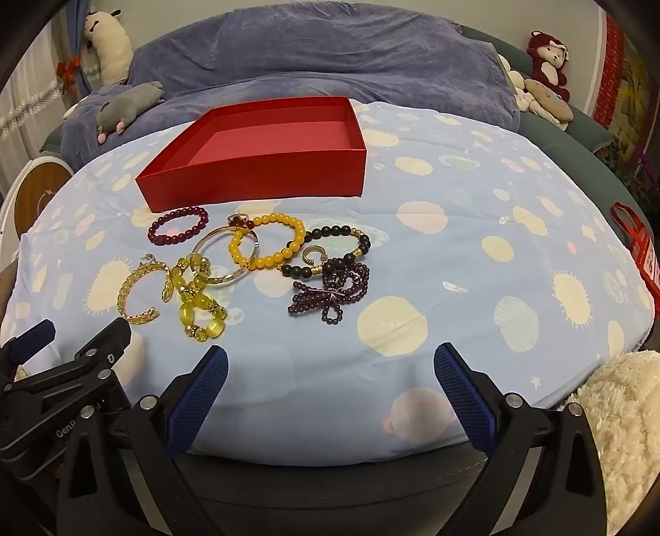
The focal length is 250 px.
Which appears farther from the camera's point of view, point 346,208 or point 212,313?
point 346,208

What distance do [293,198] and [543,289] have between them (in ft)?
0.82

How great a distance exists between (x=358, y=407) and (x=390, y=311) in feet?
0.22

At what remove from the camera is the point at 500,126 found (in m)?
0.82

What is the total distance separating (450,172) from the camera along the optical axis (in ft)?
0.91

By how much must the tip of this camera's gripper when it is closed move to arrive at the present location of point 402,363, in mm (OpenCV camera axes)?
(41, 15, 12)

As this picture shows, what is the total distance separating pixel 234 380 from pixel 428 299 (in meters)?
0.14

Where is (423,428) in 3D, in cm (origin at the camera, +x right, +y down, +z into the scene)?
(5.1, 8.4, 11.8)

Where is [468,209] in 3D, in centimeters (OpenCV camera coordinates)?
(14.3, -7.1, 23.2)

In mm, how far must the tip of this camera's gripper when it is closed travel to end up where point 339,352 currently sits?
20

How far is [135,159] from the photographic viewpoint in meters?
0.35

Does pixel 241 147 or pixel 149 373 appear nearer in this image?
pixel 149 373

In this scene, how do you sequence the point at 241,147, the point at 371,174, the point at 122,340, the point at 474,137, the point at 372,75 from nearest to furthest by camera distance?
the point at 122,340 → the point at 371,174 → the point at 241,147 → the point at 474,137 → the point at 372,75

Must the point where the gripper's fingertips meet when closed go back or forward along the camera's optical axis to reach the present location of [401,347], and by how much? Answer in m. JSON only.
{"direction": "forward", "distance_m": 0.018}

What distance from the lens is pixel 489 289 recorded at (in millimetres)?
173

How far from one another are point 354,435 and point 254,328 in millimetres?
89

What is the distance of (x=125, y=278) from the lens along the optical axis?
17.9 cm

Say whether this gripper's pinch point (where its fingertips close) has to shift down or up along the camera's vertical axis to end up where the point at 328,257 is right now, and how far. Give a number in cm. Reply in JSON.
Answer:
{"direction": "up", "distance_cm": 5.2}

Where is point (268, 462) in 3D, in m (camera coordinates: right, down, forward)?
(-0.035, 0.102, 0.111)

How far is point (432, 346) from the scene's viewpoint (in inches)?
5.80

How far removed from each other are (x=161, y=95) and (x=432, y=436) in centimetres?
166.0

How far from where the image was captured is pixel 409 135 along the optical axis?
0.35m

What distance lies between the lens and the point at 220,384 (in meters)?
0.10

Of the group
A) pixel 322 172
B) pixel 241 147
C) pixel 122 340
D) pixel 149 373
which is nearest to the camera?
pixel 122 340

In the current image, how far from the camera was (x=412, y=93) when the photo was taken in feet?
2.56

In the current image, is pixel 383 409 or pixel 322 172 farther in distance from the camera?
pixel 322 172

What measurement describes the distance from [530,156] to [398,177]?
386 millimetres
